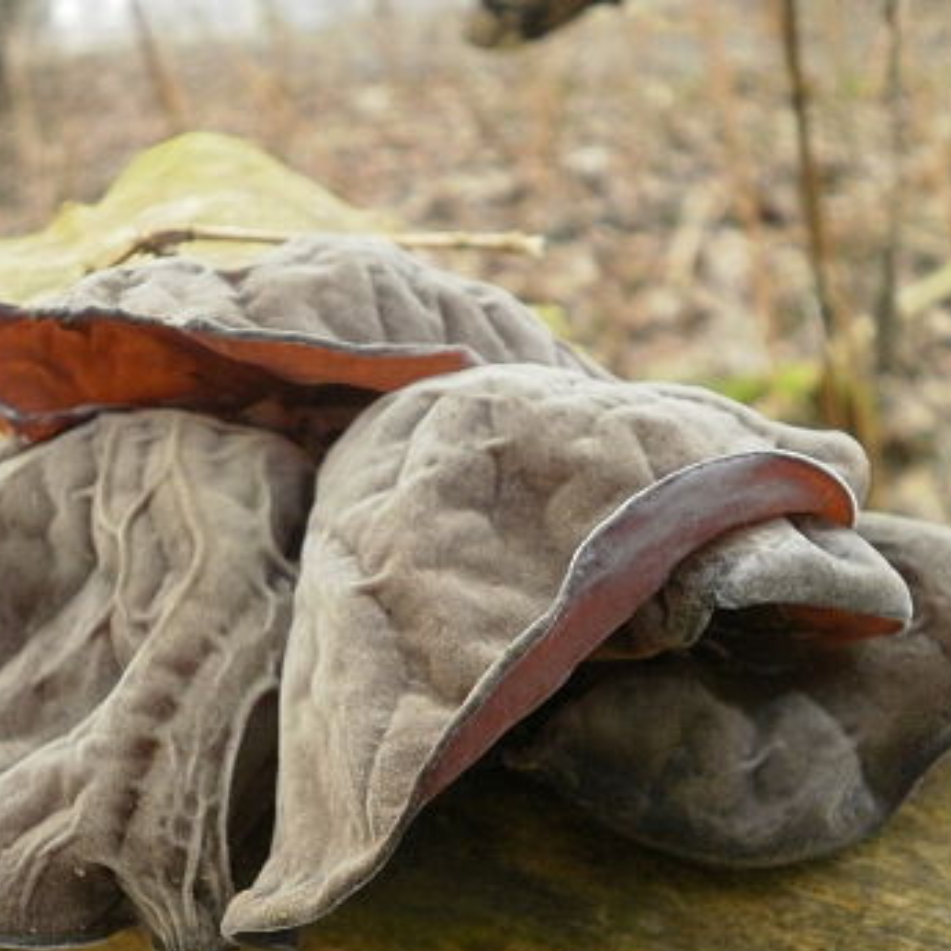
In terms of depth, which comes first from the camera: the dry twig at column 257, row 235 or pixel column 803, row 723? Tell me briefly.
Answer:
Pretty sure it's pixel column 803, row 723.
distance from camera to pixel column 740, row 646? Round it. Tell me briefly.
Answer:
8 inches.
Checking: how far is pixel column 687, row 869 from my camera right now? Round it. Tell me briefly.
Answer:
8 inches.
